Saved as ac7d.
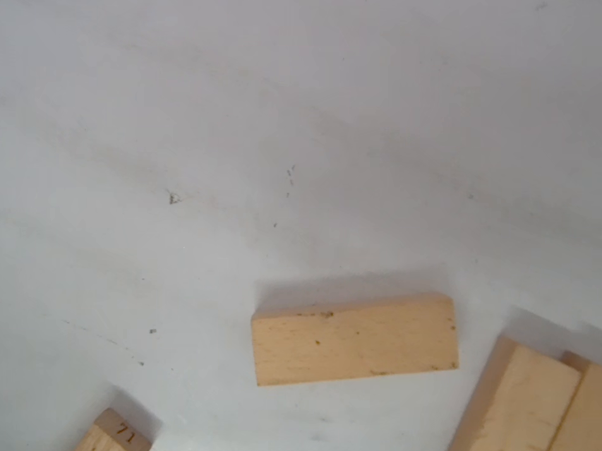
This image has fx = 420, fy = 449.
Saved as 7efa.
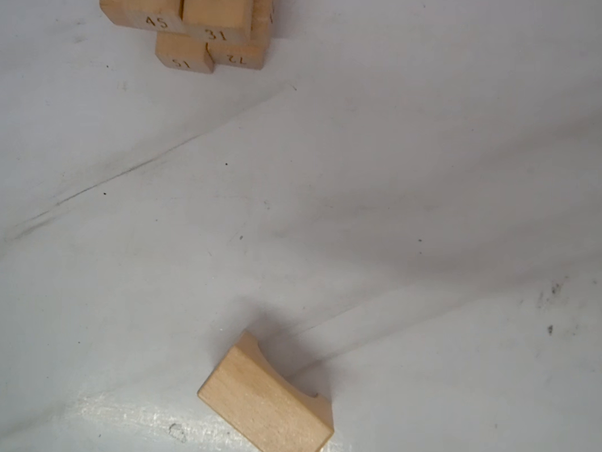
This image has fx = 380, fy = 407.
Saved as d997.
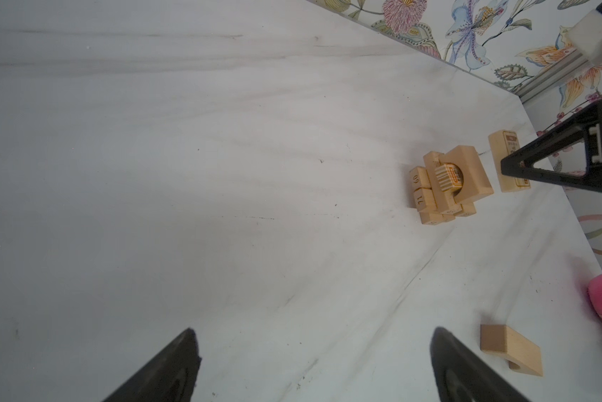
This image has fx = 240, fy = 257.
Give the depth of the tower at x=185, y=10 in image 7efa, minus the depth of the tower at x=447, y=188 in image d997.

-12.9 cm

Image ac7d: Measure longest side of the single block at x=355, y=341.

7.5 cm

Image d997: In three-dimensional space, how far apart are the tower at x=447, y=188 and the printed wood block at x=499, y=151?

6.0 cm

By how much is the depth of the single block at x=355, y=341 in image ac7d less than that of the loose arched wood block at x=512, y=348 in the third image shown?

10.5 cm

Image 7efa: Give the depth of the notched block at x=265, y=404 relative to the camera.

17.3 cm

